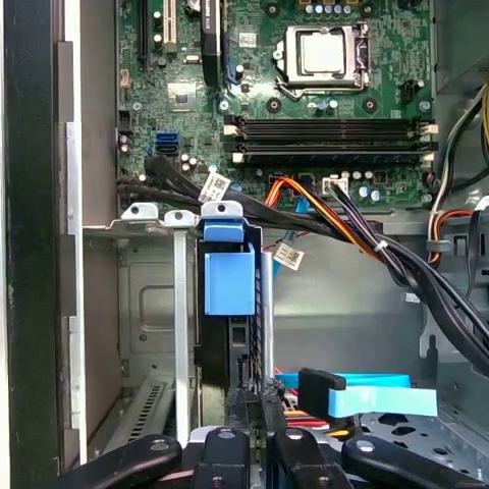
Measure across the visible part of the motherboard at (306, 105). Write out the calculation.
True size ≈ 24.3 cm
Opposite edges: (117, 105), (431, 105)
Apparent size = 431 − 117 = 314 px
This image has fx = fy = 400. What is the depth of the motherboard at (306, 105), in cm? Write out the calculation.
Distance = focal length × true size ÷ apparent size = 400 × 24.3 ÷ 314 = 31.0 cm
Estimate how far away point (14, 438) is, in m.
0.150
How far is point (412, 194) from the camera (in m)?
0.314
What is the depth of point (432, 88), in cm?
32.3
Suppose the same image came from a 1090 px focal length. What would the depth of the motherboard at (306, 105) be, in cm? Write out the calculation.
Distance = focal length × true size ÷ apparent size = 1090 × 24.3 ÷ 314 = 84.4 cm
